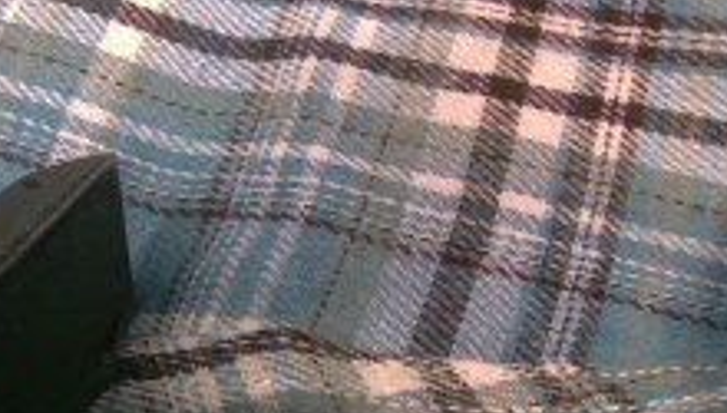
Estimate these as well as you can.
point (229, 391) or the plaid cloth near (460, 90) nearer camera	point (229, 391)
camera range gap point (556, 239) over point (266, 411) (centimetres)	2.0
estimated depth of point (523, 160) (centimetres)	11.4
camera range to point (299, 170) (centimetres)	11.3
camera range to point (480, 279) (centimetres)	11.0
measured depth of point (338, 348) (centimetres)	10.8
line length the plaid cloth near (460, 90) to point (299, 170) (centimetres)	3.0
